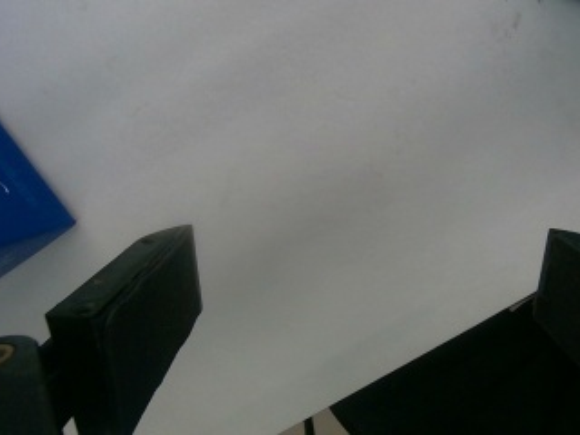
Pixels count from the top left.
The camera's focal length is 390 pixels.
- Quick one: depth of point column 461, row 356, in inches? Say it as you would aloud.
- eleven inches
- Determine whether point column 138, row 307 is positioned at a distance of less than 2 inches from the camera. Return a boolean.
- false
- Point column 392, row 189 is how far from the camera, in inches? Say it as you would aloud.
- seven inches
